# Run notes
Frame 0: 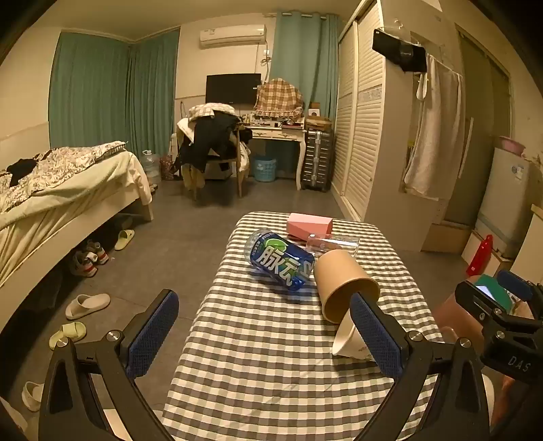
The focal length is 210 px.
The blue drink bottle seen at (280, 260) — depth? 31.2 cm
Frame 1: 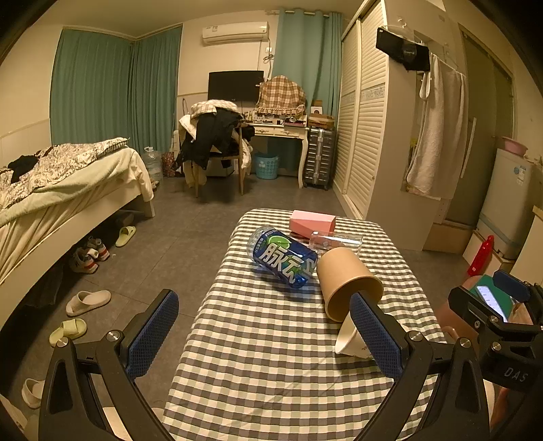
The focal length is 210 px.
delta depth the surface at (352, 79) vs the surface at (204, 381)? 135.4 cm
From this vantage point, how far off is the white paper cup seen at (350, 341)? 18.8 cm
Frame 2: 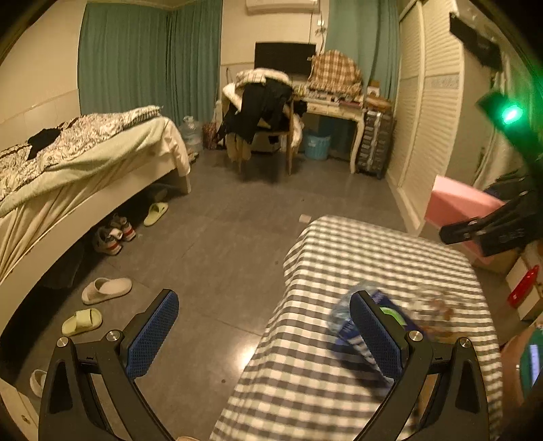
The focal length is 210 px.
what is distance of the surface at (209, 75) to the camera 223.9 cm
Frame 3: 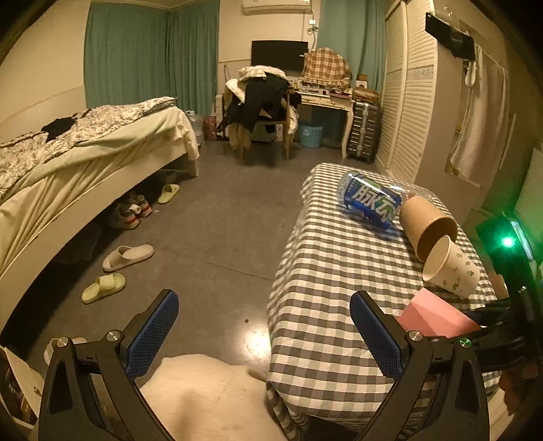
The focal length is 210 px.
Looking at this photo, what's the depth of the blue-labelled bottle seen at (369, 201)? 30.2 cm
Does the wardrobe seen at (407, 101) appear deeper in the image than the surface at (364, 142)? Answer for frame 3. no
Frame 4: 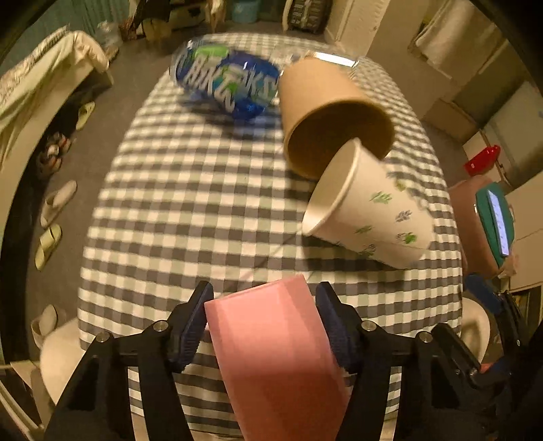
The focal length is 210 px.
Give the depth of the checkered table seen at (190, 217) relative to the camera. 15.1 cm
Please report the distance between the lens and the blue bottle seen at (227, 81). 13.4 cm
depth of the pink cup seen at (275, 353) 7.9 cm
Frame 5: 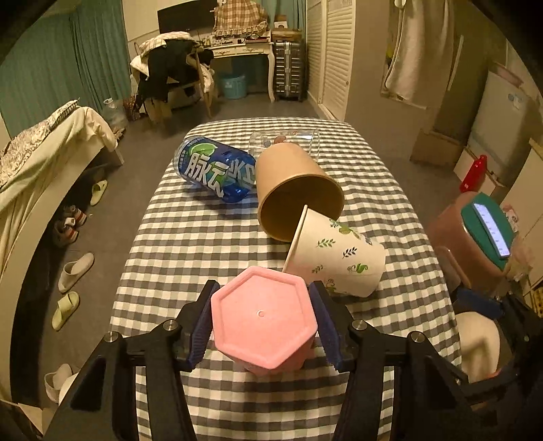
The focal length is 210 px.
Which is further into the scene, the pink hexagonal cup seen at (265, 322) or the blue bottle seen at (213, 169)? the blue bottle
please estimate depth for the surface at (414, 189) 102.3 cm
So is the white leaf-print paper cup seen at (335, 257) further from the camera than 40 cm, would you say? no
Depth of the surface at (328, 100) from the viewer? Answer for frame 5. 144.7 cm
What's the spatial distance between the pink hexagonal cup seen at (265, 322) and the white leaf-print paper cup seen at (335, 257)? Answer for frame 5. 8.4 cm
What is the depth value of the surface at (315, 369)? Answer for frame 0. 20.6 cm
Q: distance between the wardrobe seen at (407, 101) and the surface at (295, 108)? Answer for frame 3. 106.6 cm
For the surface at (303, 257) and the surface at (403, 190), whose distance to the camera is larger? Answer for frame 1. the surface at (403, 190)
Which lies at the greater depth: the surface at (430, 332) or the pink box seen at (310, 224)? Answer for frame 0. the pink box seen at (310, 224)
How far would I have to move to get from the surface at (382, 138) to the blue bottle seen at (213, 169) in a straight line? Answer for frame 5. 133.0 cm
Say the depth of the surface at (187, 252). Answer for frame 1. 119.5 cm
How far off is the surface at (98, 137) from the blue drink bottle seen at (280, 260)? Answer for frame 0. 321.9 cm
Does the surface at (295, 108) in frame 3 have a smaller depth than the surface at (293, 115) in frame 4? no
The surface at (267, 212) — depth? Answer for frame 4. 15.8 cm
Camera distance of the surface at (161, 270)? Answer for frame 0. 106.0 cm
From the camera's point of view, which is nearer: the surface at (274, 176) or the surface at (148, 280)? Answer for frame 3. the surface at (148, 280)
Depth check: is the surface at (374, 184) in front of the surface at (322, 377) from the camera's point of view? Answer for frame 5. no
